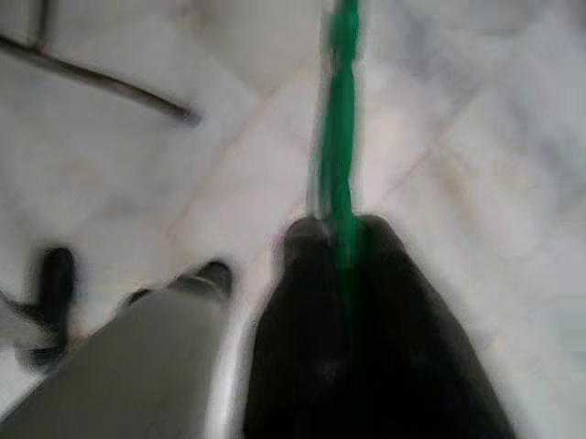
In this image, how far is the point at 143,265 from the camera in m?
0.633

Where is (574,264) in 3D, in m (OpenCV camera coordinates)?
(0.554, 0.094, 0.727)

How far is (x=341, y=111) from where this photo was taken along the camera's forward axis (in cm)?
9.8

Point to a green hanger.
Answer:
[340,118]

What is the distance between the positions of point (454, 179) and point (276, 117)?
34.7 centimetres

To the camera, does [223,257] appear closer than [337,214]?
No

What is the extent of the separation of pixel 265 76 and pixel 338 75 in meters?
0.607

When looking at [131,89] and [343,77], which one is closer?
[343,77]

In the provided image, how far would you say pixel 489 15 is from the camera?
2.502 feet

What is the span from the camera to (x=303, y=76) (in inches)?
26.27

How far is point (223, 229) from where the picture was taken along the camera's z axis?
2.117 feet

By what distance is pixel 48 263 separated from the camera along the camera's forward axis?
586mm

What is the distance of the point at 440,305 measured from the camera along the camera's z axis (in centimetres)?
6.3

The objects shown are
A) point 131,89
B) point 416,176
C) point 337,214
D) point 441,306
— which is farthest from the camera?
point 416,176

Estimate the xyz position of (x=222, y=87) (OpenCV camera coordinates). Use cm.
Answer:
(-12.7, -23.1, 65.6)

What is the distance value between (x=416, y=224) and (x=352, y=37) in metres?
0.609

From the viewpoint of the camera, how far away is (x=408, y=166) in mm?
675

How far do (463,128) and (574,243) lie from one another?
0.325 m
